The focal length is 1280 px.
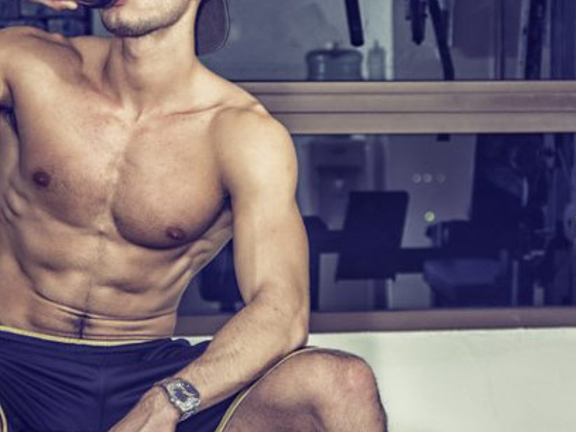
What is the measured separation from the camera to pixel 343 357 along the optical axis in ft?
6.54

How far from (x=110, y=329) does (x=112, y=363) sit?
0.26 ft

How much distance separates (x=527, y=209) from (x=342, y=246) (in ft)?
1.83

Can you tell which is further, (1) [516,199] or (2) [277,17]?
(2) [277,17]

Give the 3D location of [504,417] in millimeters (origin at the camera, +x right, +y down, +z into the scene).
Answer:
(464, 430, 2782)

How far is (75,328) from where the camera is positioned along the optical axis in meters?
2.17

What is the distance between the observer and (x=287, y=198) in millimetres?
2097

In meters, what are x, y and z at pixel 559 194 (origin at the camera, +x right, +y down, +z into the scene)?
(0.66, -0.05, 3.14)

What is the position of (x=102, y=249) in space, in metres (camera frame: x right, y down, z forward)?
(-0.32, 0.06, 2.17)

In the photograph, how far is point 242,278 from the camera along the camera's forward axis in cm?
206

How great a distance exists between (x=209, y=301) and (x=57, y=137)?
1.28m

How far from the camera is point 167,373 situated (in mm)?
2125

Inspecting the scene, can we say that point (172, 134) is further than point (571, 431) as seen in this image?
No

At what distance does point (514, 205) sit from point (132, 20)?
4.93 ft

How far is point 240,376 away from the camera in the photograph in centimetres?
198

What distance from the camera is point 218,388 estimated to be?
1.95m

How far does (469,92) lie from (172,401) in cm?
113

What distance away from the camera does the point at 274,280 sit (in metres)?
2.04

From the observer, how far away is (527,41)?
3.12 m

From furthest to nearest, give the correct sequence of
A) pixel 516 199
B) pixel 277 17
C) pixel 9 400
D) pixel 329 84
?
pixel 277 17 > pixel 516 199 > pixel 329 84 > pixel 9 400

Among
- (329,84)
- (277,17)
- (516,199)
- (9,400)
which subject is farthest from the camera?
(277,17)

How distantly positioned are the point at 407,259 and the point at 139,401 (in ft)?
7.83

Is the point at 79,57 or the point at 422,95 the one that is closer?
the point at 79,57
